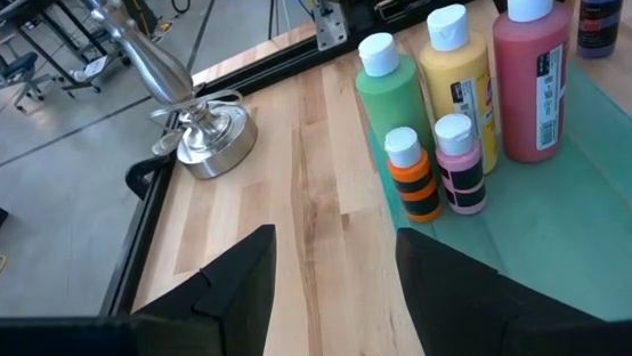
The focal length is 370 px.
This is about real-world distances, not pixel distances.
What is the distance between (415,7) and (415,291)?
1.889 feet

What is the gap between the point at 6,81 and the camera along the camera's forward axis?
3.745 meters

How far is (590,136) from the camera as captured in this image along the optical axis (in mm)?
347

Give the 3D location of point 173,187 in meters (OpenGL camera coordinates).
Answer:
(-0.220, -0.015, -0.562)

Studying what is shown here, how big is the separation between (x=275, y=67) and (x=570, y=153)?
0.466m

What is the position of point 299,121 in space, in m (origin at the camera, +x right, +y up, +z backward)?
(-0.025, 0.083, -0.543)

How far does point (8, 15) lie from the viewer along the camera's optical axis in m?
3.262

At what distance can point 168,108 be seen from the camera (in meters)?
0.498

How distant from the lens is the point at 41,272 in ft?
6.973

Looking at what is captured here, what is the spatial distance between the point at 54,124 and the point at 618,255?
455.0cm

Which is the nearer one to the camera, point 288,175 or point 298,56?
point 288,175

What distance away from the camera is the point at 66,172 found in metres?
2.861

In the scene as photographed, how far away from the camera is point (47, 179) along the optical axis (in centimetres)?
290.9

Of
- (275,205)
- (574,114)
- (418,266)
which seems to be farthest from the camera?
(275,205)

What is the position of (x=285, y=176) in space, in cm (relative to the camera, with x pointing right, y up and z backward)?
(-4.0, 0.2, -47.9)

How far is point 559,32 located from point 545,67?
0.026 m

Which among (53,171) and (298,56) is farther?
(53,171)

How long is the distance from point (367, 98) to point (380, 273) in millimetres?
158

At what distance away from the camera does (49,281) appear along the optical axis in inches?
80.22

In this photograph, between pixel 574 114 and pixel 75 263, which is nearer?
pixel 574 114

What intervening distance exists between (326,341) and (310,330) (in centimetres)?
1.9

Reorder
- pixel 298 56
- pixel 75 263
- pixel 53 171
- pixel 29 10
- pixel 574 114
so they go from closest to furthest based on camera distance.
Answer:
1. pixel 574 114
2. pixel 298 56
3. pixel 75 263
4. pixel 53 171
5. pixel 29 10

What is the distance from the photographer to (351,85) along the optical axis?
551 mm
